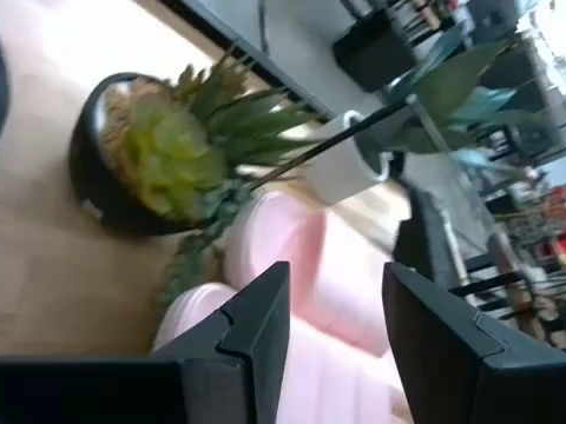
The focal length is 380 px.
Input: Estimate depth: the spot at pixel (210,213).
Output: approx. 23.9 centimetres
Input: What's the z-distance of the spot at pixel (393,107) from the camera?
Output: approx. 39.0 centimetres
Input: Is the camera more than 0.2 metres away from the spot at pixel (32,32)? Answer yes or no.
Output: yes
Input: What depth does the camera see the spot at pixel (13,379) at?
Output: approx. 3.5 centimetres
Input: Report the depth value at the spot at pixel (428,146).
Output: approx. 41.0 centimetres
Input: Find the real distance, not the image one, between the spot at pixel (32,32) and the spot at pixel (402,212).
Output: approx. 60.5 centimetres
